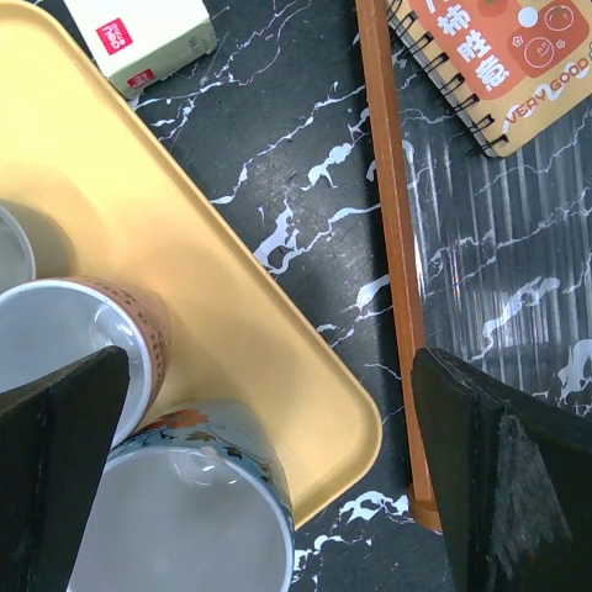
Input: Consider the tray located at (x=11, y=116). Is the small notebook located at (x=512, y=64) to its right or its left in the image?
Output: right
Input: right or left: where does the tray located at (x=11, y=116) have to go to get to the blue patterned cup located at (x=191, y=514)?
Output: right
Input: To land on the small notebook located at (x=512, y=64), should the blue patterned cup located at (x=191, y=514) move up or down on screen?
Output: up
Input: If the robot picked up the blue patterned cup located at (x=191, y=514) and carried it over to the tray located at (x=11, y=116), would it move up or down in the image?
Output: up
